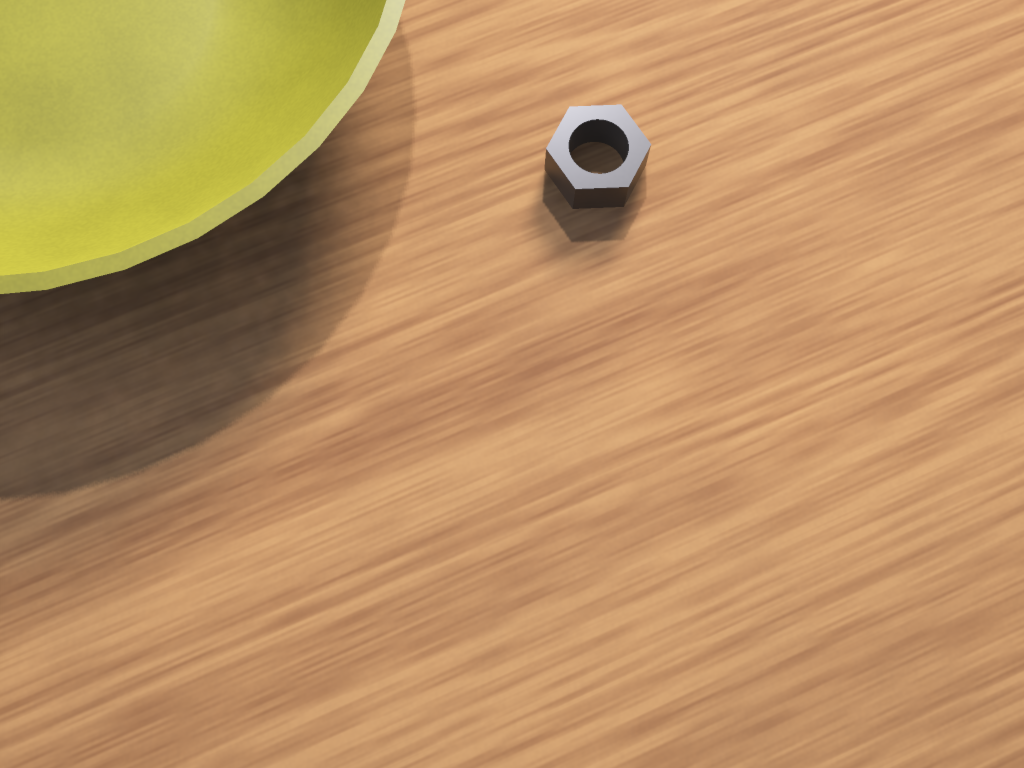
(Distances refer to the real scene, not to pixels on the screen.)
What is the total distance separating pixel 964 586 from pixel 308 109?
134 millimetres

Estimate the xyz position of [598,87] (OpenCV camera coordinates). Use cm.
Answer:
(1.6, -5.5, 24.1)

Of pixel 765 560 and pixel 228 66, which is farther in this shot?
pixel 228 66

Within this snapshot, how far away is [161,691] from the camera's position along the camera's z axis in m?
0.208

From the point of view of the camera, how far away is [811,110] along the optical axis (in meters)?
0.240

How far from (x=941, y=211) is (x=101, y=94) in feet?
0.502

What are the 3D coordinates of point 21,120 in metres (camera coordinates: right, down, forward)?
(-0.088, -0.047, 0.233)

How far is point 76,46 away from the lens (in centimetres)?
23.8

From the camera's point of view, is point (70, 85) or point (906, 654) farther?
point (70, 85)

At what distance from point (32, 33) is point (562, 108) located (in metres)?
0.098

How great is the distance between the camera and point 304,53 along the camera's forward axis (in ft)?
0.753

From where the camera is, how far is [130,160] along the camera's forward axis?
23.1 cm

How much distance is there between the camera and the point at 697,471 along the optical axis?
220mm

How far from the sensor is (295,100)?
223mm

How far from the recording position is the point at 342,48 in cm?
22.1
